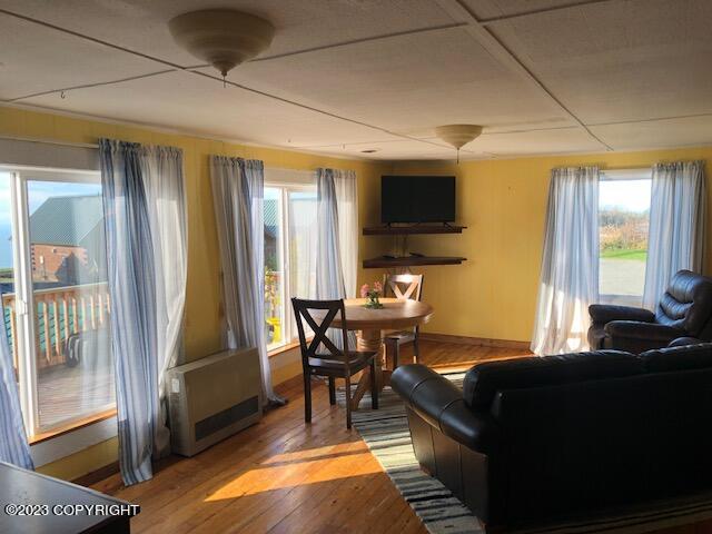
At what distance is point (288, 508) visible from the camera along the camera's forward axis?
312 cm

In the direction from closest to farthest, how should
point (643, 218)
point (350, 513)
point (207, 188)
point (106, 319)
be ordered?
point (350, 513) → point (106, 319) → point (207, 188) → point (643, 218)

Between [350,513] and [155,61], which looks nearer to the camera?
[155,61]

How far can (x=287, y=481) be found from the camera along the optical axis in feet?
11.4

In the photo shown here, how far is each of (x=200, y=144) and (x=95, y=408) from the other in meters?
2.01

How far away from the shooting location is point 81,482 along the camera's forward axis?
3436mm

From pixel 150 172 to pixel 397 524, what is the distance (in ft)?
8.63

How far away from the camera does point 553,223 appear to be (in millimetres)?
6109

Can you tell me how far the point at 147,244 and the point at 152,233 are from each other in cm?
14

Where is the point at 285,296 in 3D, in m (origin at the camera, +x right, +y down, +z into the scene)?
(-0.69, 0.29, 5.54)

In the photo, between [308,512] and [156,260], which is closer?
[308,512]

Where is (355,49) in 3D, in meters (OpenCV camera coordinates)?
(0.00, -0.76, 2.00)

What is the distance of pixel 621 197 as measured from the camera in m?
5.97

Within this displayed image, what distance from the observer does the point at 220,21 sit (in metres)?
1.66

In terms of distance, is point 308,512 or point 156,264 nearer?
point 308,512

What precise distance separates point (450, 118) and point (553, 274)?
10.4ft

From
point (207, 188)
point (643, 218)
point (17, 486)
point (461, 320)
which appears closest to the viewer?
point (17, 486)

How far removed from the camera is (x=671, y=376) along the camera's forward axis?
2867 millimetres

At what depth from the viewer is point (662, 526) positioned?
9.37 ft

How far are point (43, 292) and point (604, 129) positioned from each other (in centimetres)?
396

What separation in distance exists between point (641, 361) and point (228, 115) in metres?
2.64

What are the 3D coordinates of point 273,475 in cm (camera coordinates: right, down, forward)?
(-52, 130, 354)

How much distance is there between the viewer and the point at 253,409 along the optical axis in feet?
14.5
